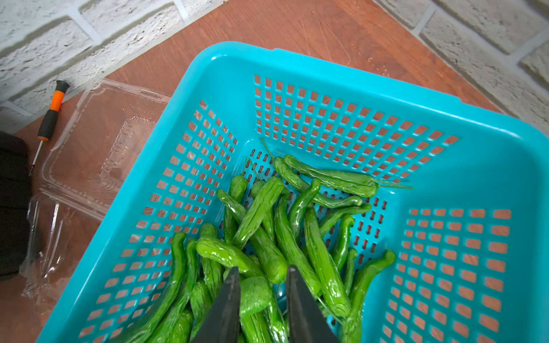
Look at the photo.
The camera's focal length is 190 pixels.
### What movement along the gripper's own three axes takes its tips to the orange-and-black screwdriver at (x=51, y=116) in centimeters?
Left 33.0 centimeters, up 2.7 centimeters and forward 22.8 centimeters.

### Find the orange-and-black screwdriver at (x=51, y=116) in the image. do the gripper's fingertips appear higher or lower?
Lower.

